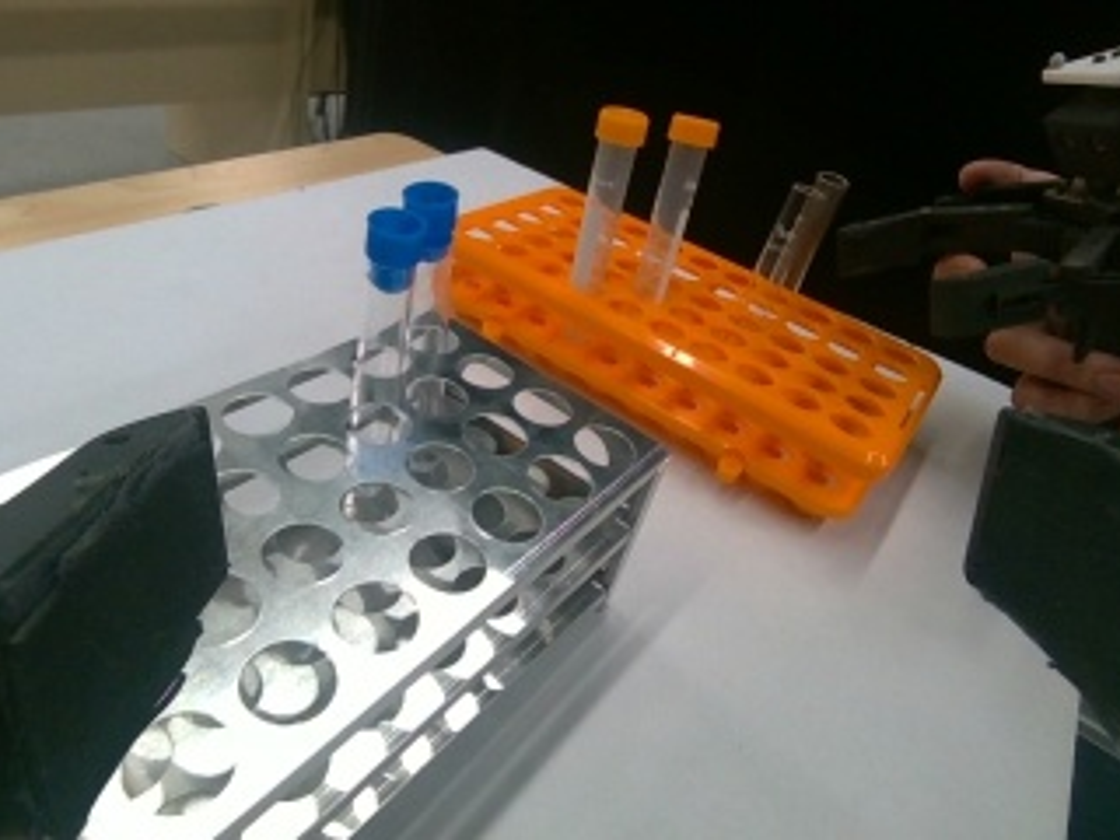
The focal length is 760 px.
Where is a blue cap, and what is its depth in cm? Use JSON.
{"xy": [393, 225], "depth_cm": 20.9}
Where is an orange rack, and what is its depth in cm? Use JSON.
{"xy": [768, 383], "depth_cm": 33.7}
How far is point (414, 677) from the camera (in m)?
0.159
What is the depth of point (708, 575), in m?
0.299
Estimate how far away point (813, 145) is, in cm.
106.5
